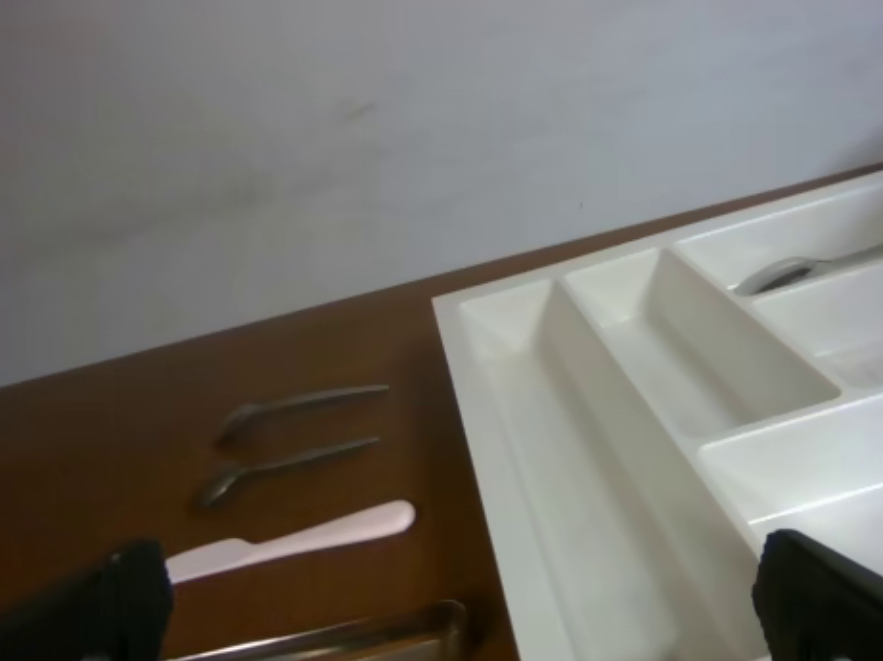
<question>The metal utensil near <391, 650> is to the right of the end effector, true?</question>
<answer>Nope.</answer>
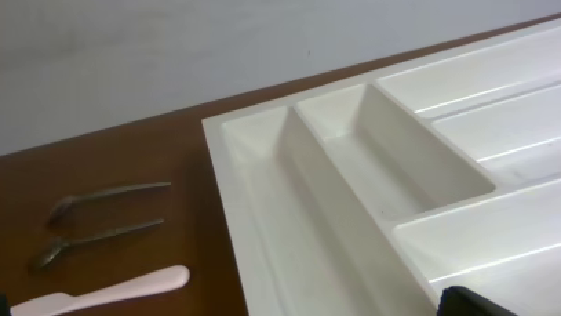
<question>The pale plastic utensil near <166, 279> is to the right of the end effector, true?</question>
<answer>Nope.</answer>
